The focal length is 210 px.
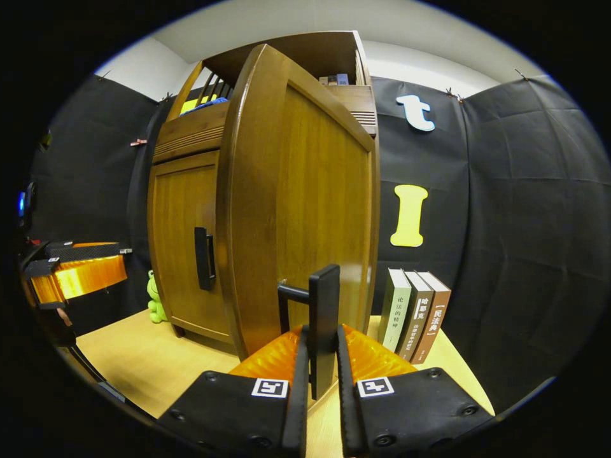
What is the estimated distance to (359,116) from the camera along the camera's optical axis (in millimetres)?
336

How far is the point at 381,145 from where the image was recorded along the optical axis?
89.8 centimetres

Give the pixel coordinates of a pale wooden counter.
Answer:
[153,362]

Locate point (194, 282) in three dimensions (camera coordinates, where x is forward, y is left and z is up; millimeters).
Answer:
(459, 292, -156)

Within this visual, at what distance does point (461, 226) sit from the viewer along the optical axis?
0.865m

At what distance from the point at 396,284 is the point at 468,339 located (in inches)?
32.75

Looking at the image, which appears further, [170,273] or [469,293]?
[469,293]

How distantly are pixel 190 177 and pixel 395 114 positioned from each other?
1.040m

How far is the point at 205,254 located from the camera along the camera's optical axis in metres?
0.396

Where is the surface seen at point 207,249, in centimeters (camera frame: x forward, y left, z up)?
(40.0, 21.2, -4.9)

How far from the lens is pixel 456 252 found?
2.911 feet

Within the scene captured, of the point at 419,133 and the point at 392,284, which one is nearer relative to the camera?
the point at 392,284

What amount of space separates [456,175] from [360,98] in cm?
85.3

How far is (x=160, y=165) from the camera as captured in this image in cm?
44.4

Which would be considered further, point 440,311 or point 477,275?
point 477,275

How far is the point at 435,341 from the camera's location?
50.2 cm

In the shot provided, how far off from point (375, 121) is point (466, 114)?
108.1 centimetres

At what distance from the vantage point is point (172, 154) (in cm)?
43.3

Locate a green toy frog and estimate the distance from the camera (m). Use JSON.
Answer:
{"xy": [154, 299], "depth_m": 0.584}
